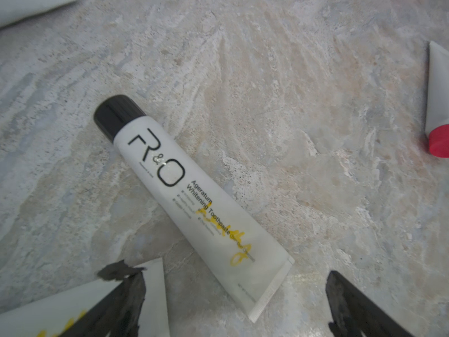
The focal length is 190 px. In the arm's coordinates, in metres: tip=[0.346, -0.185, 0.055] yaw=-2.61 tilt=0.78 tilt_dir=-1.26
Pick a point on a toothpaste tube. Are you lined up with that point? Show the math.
Toothpaste tube: pixel (245, 257)
Where the gripper would land if lowered straight down: (232, 270)
Gap right in the picture ≈ 0.008 m
Gap up in the picture ≈ 0.006 m
Picture right, in the arm's axes = (cos(yaw), sin(yaw)) = (cos(-2.61), sin(-2.61)) = (-0.862, -0.507)
Picture up, in the arm's axes = (-sin(yaw), cos(yaw)) = (0.507, -0.862)
Move = gap right * picture right + gap up * picture up = 0.008 * (-0.862, -0.507) + 0.006 * (0.507, -0.862) = (-0.004, -0.009) m
New position = tip + move = (0.346, -0.185) + (-0.004, -0.009) = (0.342, -0.194) m
Length of the move = sqrt((-0.004)^2 + (-0.009)^2) = 0.010 m
Lined up (within 0.02 m)? 0.010 < 0.02, so yes
